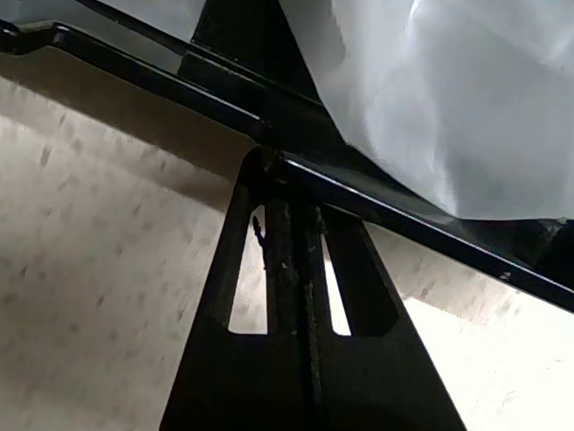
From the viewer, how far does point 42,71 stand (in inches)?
5.48

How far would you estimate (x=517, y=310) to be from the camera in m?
0.176

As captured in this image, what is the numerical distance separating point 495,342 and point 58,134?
0.143 meters

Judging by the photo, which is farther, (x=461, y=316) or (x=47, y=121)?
(x=461, y=316)

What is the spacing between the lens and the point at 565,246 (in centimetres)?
13.5

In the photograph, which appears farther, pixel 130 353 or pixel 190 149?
pixel 130 353

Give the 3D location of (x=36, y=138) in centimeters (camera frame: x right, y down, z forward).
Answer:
(-6.8, -2.1, 14.6)

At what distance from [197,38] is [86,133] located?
3.9 cm

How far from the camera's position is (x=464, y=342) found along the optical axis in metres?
0.181

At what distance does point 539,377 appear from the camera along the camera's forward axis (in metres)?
0.188

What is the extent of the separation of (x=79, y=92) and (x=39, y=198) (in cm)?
3.3

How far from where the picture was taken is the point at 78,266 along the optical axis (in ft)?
0.533

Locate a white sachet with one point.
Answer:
[492,67]

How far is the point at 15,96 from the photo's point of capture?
5.56 inches

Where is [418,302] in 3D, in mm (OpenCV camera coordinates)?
(38, 26, 173)

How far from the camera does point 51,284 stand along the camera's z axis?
0.165 m
